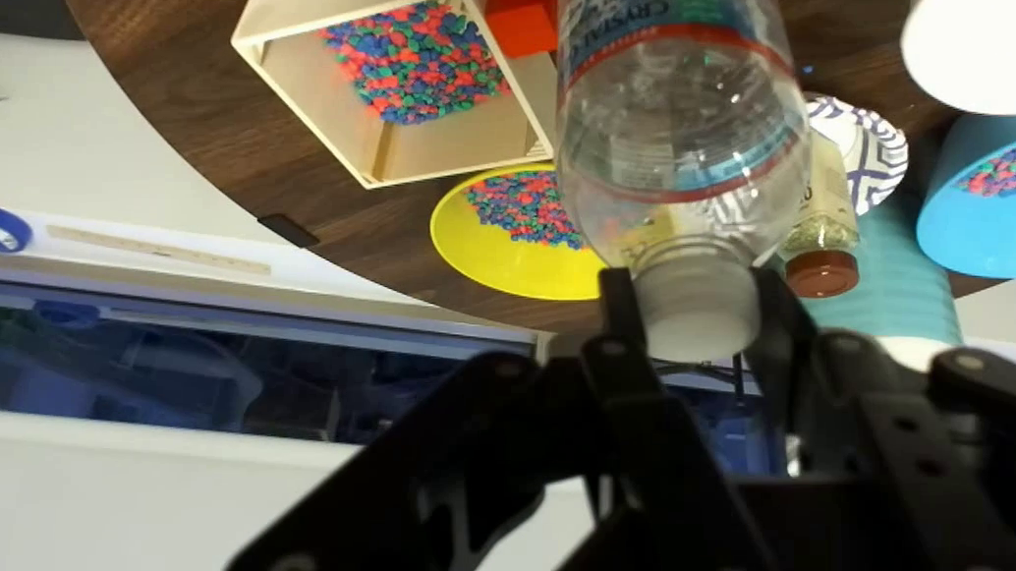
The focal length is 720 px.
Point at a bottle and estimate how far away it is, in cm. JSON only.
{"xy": [682, 120], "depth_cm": 16.2}
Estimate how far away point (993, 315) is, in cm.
140.3
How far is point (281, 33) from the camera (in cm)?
36.0
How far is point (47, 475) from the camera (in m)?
0.885
